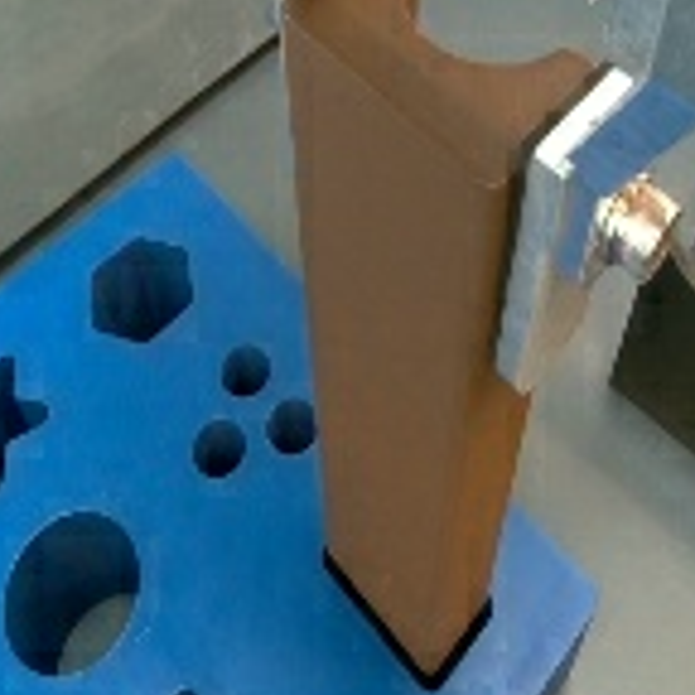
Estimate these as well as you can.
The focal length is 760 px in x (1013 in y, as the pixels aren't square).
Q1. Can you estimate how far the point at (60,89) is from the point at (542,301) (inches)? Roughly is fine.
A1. 13 in.

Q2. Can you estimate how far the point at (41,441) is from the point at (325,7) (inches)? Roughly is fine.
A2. 7 in.

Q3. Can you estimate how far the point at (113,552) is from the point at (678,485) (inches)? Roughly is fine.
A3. 9 in.

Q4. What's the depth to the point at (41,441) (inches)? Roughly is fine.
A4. 11 in.

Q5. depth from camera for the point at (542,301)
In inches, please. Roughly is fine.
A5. 5 in.

